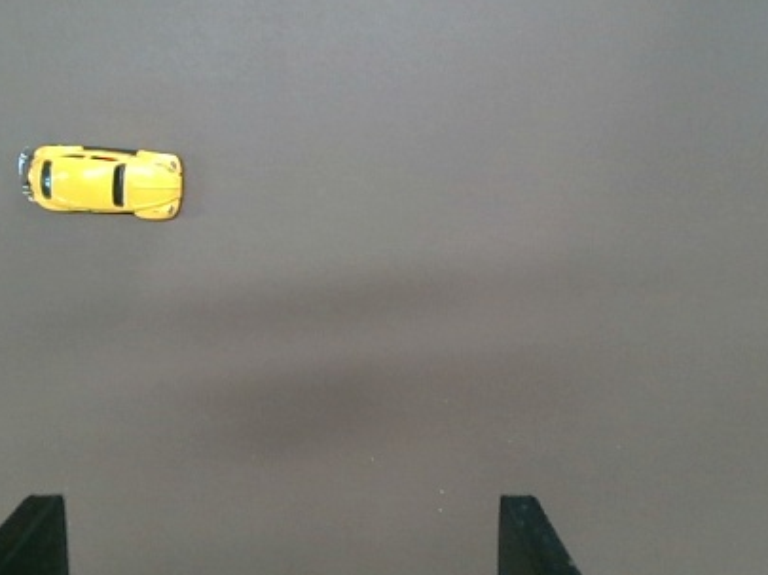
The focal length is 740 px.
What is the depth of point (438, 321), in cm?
55.3
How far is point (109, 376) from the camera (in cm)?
55.4
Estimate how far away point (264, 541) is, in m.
0.579
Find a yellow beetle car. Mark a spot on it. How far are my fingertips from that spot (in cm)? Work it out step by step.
Where the fingertips would meet: pixel (285, 510), depth ≈ 16.4 cm
Yellow beetle car: pixel (67, 177), depth ≈ 50.3 cm
Forward = object depth - fingertip depth = 50.3 - 16.4 = 33.9 cm
Right of the fingertips ≈ -17.1 cm
Down from the fingertips ≈ -10.0 cm
Distance = √(forward² + right² + down²) = √(33.9² + (-17.1)² + (-10.0)²) = 39.3 cm
